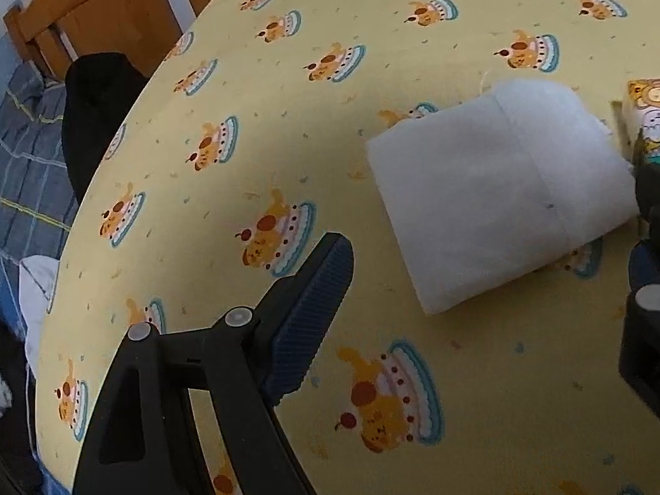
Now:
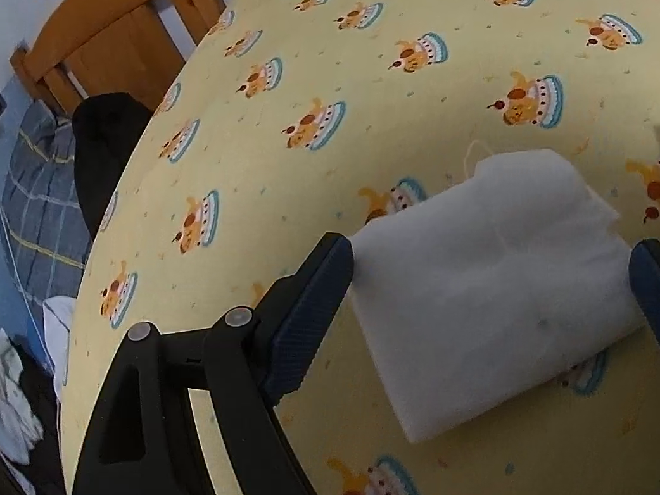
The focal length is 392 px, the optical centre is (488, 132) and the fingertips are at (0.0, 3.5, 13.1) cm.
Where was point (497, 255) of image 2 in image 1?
[510, 148]
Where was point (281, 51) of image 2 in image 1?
[299, 6]
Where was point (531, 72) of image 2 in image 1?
[531, 31]
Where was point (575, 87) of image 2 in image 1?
[569, 44]
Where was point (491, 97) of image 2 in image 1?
[497, 47]
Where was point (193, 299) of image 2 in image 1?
[206, 210]
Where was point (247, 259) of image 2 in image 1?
[267, 171]
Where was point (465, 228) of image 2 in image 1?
[484, 124]
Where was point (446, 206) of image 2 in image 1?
[466, 109]
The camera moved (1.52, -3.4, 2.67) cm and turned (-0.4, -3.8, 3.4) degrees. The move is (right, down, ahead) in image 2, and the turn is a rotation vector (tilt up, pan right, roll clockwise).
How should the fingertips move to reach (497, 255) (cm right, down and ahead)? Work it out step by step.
In image 1: (510, 148)
Lens distortion: small
With the camera's turn undone = (510, 148) rotated by (0.4, 3.8, -3.4) degrees = (537, 143)
Shift in y = 143 − 255 = -112 px
Pixels from centre = 143 − 132 = 11 px
Depth = (focal length × move down − pixels from centre × move ahead) ÷ shift = (392 × (-3.4) − 11 × 2.67) ÷ (-112) = (-1332.8 − 29.37) ÷ (-112) = -1362.17 ÷ (-112) = 12.2 cm
Right of the camera = (x − centre x) × depth ÷ focal length = (497 − 488) × 12.2 ÷ 392 = 0.3 cm
Down from the camera = (y − centre y) × depth ÷ focal length = (255 − 132) × 12.2 ÷ 392 = 3.8 cm
From the fingertips = (right, down, depth) − fingertips = (0.3, 3.8, 12.2) − (0.0, 3.5, 13.1) = (0.3, 0.3, -0.9) cm
Would closing now pinch that exact spot? yes
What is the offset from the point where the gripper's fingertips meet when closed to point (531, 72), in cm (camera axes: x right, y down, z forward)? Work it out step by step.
In image 1: (531, 31)
Lens distortion: small
With the camera's turn undone = (531, 31) rotated by (0.4, 3.8, -3.4) degrees = (551, 24)
Shift in y = 24 − 72 = -48 px
Pixels from centre = 24 − 132 = -108 px
Depth = (focal length × move down − pixels from centre × move ahead) ÷ shift = (392 × (-3.4) − (-108) × 2.67) ÷ (-48) = (-1332.8 − (-288.36)) ÷ (-48) = -1044.44 ÷ (-48) = 21.8 cm
Right of the camera = (x − centre x) × depth ÷ focal length = (531 − 488) × 21.8 ÷ 392 = 2.4 cm
Down from the camera = (y − centre y) × depth ÷ focal length = (72 − 132) × 21.8 ÷ 392 = -3.3 cm
From the fingertips = (right, down, depth) − fingertips = (2.4, -3.3, 21.8) − (0.0, 3.5, 13.1) = (2.4, -6.8, 8.7) cm
Would closing now pinch that exact spot? no
